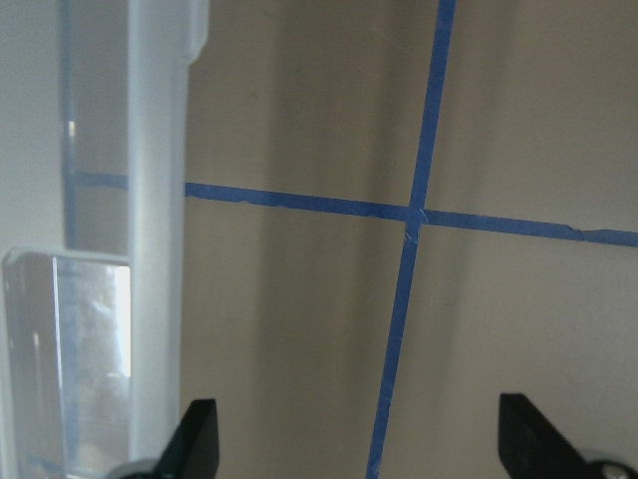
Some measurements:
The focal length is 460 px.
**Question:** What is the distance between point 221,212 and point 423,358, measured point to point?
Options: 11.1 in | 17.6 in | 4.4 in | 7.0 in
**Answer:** 7.0 in

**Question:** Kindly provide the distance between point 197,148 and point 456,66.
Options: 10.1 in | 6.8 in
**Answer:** 6.8 in

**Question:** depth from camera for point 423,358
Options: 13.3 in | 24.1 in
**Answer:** 13.3 in

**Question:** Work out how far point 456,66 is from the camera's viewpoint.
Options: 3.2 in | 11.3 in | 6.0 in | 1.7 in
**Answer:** 11.3 in

